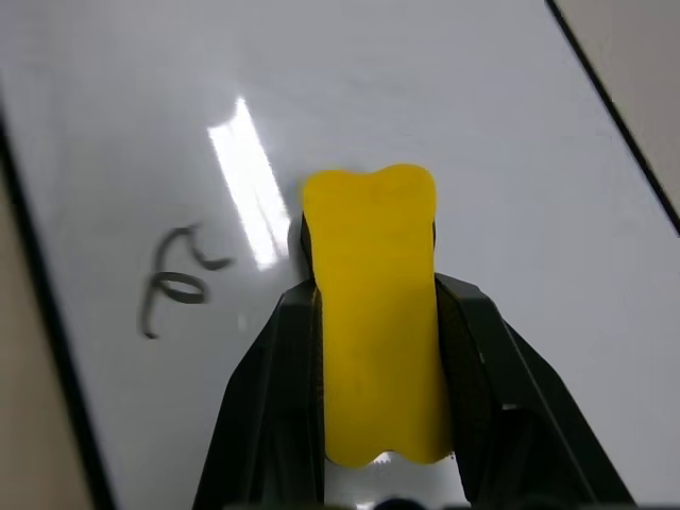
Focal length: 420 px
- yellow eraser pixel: 374,309
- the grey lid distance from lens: Grey lid not visible
